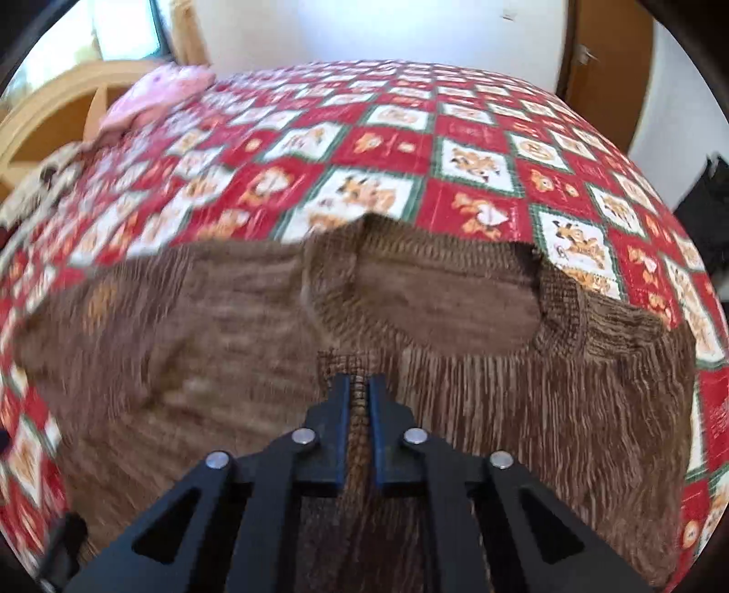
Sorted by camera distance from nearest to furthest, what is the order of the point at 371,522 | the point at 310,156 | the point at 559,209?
the point at 371,522 < the point at 559,209 < the point at 310,156

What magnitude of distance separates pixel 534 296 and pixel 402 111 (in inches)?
12.34

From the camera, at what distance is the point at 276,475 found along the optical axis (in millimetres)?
59

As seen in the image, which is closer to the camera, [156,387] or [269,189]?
[156,387]

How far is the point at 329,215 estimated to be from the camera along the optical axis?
18.9cm

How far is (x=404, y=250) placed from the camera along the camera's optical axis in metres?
0.16

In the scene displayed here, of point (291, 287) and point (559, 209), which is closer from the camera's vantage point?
point (291, 287)

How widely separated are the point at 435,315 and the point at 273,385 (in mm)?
85

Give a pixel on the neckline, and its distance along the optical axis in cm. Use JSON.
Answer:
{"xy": [438, 301], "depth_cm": 14.1}

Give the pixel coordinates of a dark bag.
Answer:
(706, 205)

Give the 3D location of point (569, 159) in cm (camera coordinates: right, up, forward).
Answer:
(28.2, 20.2, 24.8)

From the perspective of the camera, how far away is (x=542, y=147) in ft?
0.86

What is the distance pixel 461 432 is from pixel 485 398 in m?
0.02

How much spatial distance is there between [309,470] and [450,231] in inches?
6.57

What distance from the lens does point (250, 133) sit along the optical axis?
307 millimetres

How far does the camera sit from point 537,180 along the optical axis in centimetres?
21.5

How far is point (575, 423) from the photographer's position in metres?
0.10

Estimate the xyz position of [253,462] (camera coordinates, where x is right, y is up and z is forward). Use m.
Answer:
(-0.028, -0.041, 0.065)

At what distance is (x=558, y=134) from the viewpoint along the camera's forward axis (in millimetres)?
298

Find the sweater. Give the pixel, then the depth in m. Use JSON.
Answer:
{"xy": [360, 411], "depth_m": 0.113}
